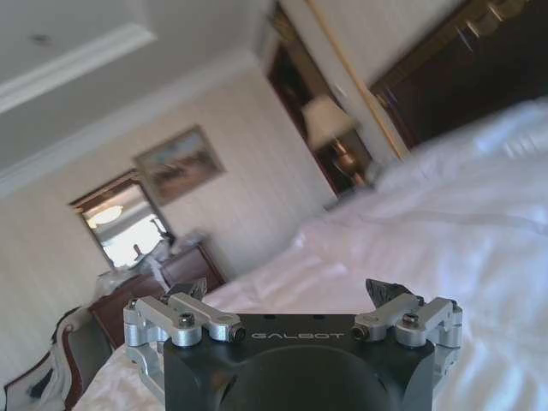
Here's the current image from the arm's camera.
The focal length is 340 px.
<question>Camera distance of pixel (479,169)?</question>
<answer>0.844 m</answer>
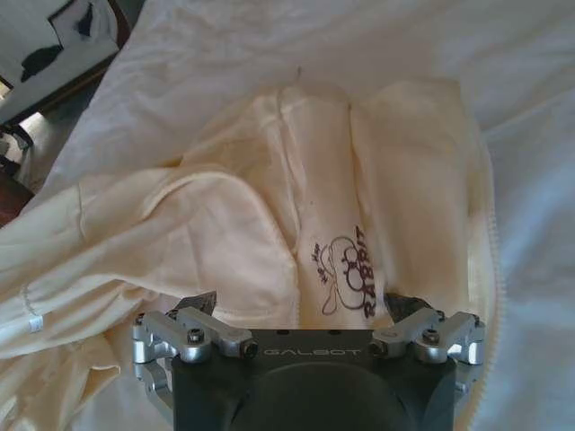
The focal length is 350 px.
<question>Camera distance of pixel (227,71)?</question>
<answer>0.560 m</answer>
